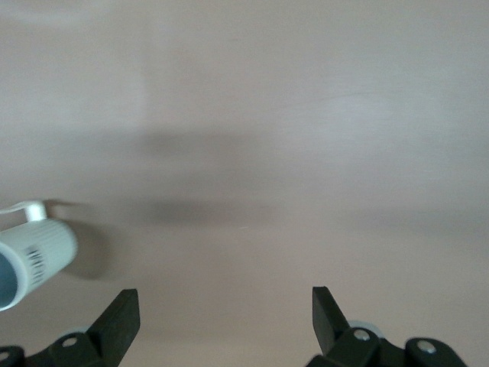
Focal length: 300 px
### Give the depth of the cup relative to the camera. Tell me briefly.
Estimated at 34.7 cm.

### left or right of the jaws: the cup
Answer in a sentence.
Pretty sure it's left.

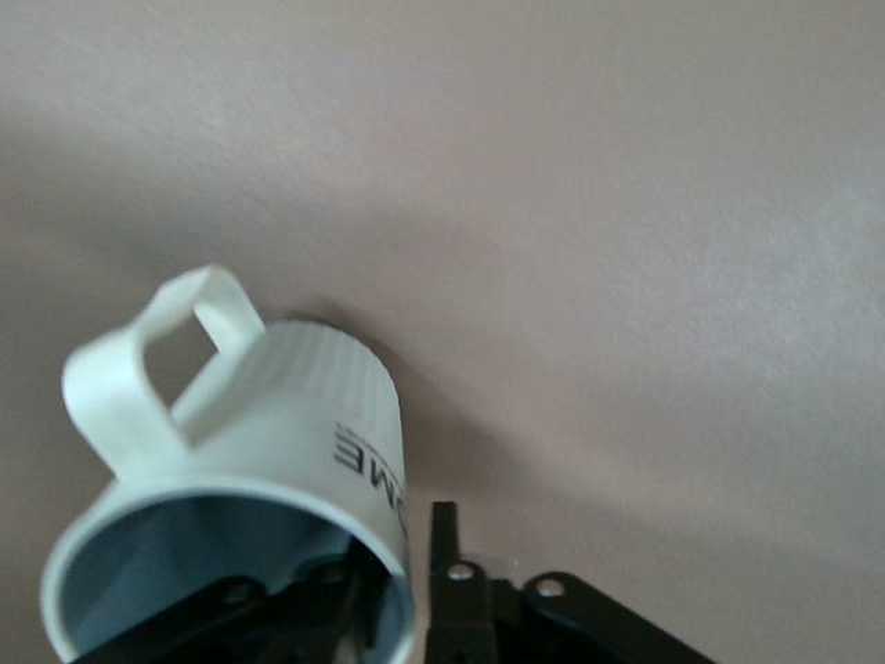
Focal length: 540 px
### Give the depth of the cup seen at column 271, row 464 relative to the camera. Tell me briefly.
Estimated at 11.4 cm.

### left or right of the jaws: the cup
Answer in a sentence.
Pretty sure it's left.

